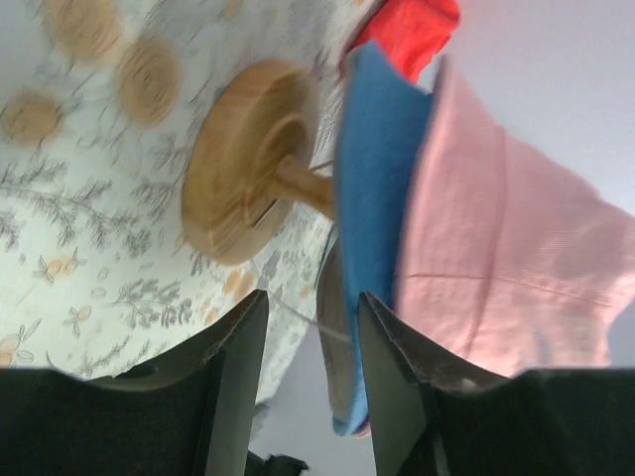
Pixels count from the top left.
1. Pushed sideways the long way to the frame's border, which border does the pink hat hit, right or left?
left
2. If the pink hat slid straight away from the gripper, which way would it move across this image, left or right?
right
